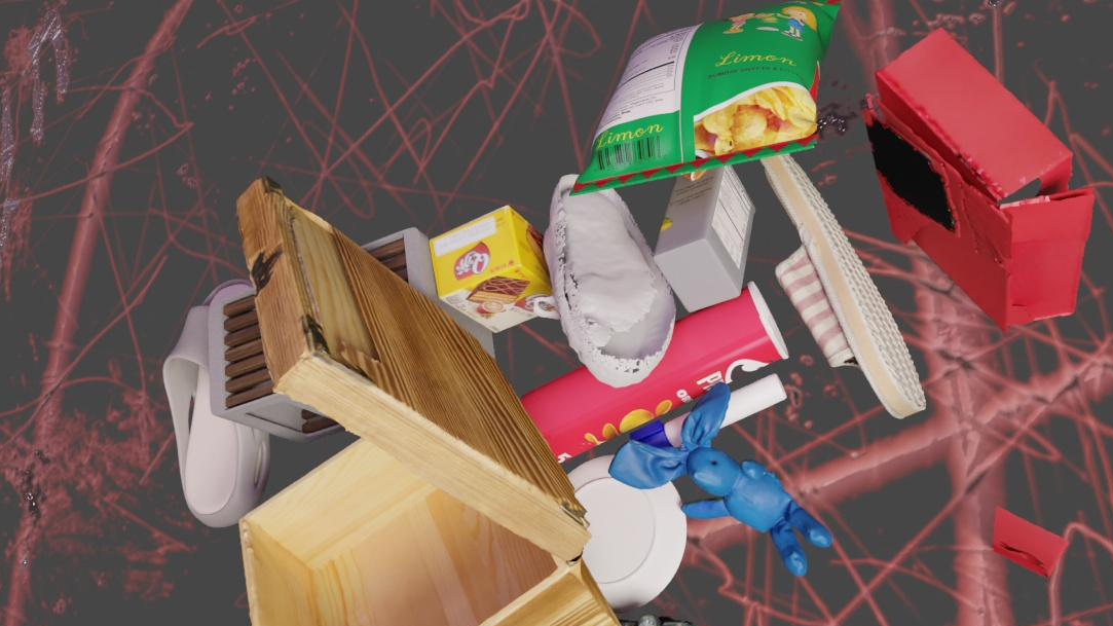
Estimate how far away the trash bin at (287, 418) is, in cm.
88.2
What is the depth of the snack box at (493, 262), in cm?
85.3
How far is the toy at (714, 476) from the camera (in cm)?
73.9
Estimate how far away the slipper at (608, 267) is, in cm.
79.5
